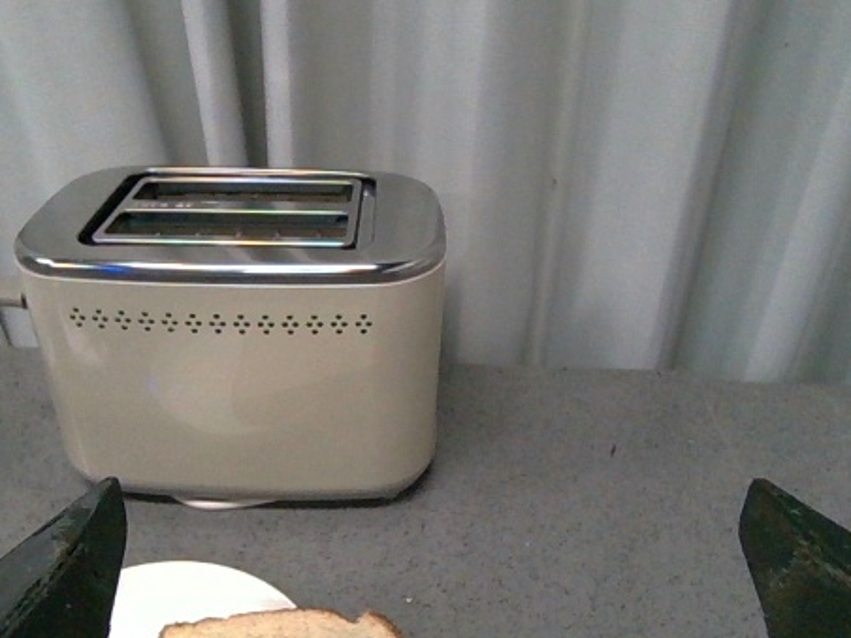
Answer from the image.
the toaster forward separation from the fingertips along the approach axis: 28 cm
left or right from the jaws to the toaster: left
